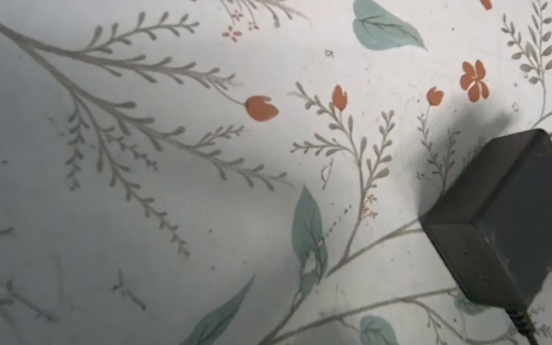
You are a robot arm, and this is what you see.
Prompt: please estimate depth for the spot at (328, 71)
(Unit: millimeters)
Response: About 142 millimeters from the camera.

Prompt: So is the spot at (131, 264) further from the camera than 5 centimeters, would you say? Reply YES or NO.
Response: YES.

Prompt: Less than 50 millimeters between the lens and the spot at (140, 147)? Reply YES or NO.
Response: NO.

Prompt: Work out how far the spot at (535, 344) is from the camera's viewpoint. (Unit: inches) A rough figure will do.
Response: Depth: 6 inches.

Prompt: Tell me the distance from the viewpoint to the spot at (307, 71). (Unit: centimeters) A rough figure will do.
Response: The depth is 14 centimeters.

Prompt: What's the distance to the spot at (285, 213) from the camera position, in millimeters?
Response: Roughly 131 millimeters.

